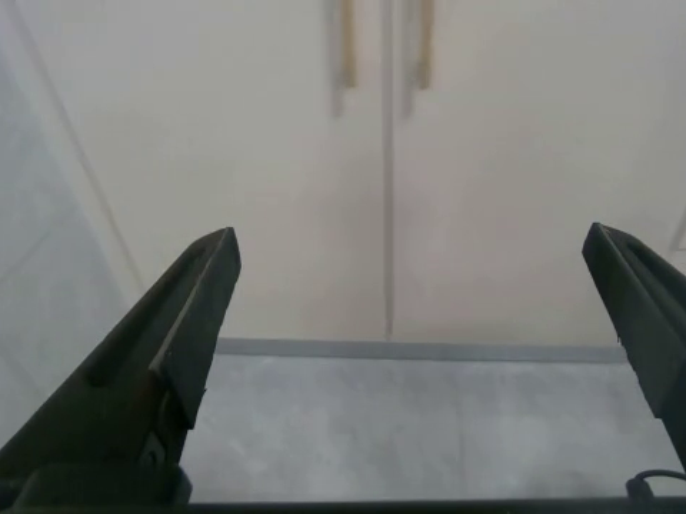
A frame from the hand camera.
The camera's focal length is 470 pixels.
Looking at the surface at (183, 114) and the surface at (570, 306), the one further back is the surface at (570, 306).
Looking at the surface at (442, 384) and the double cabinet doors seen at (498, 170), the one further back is the surface at (442, 384).
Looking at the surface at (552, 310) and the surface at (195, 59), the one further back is the surface at (552, 310).
